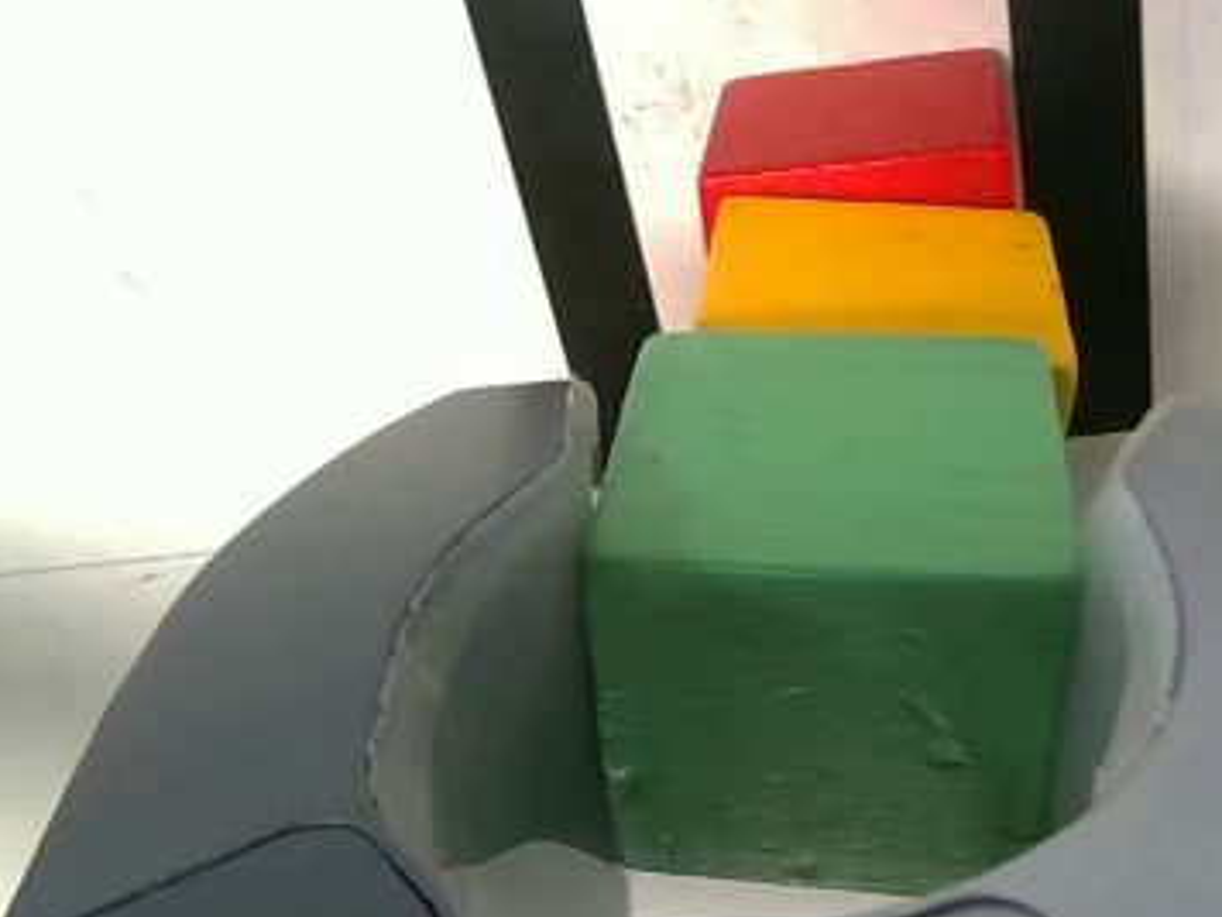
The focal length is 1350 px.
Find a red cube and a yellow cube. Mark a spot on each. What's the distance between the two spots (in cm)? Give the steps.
Red cube: at (883, 132), depth: about 17.7 cm
Yellow cube: at (798, 262), depth: about 16.2 cm
Gap across the image: about 2.4 cm
Depth gap = 17.7 - 16.2 = 1.5 cm
Straight-line distance = sqrt(gap across the image^2 + depth gap^2) = sqrt(2.4^2 + 1.5^2) = 2.8 cm
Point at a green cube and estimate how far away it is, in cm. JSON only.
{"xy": [828, 589], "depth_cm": 10.4}
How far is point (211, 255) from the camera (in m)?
0.24
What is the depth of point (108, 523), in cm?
28.1
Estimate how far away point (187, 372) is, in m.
0.26
